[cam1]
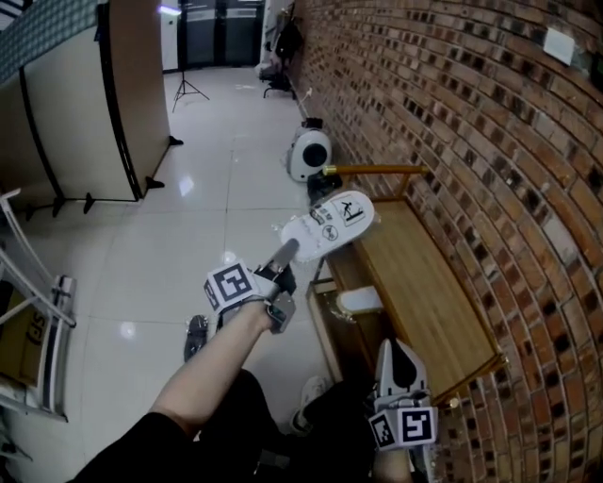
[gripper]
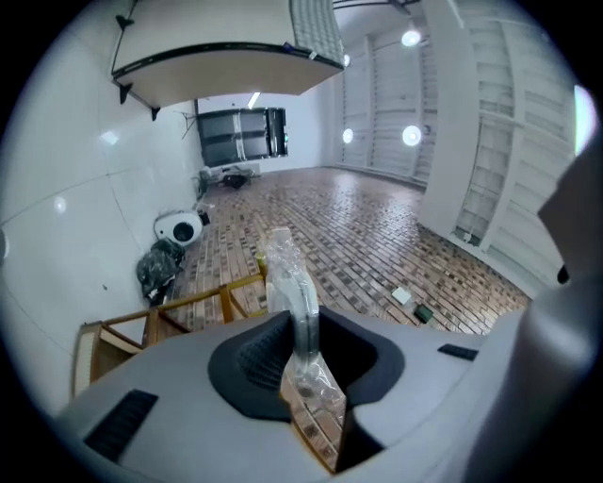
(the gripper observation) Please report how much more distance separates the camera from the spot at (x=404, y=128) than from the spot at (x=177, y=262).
2.35 meters
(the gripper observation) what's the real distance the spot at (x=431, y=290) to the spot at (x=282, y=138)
5.97 meters
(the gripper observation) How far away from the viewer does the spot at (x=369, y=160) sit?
4.79 meters
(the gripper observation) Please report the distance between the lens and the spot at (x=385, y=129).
3.78 meters
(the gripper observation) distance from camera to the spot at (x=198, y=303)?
0.67 meters
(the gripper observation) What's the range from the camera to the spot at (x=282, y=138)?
4.68 meters
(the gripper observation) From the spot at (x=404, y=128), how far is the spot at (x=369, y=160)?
1.78 meters
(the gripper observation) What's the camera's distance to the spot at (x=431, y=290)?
0.67 meters
